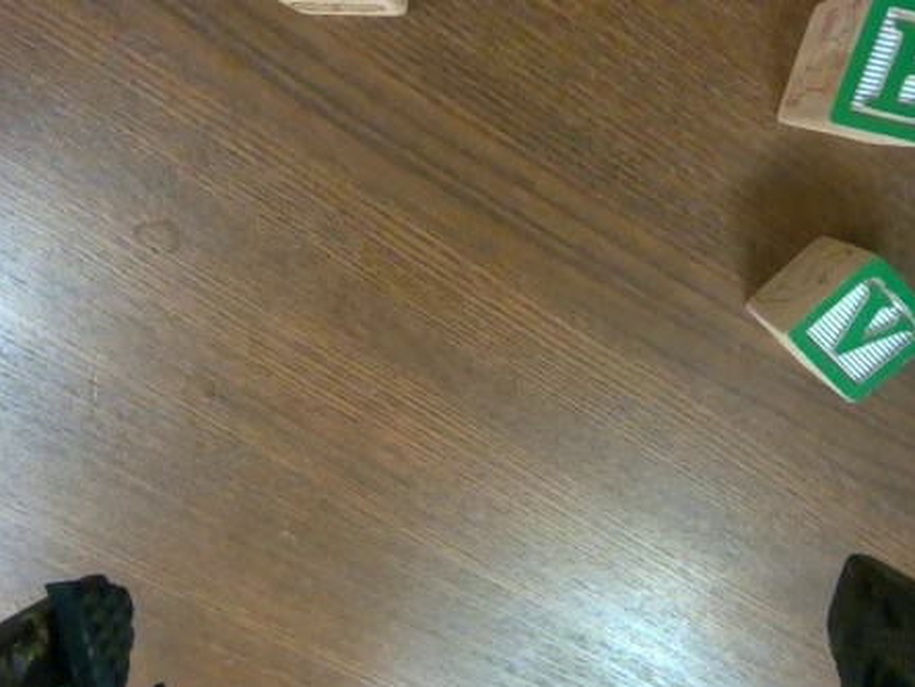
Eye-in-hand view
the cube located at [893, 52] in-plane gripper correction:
right 9.8 centimetres, up 7.1 centimetres
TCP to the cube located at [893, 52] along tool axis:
9.6 centimetres
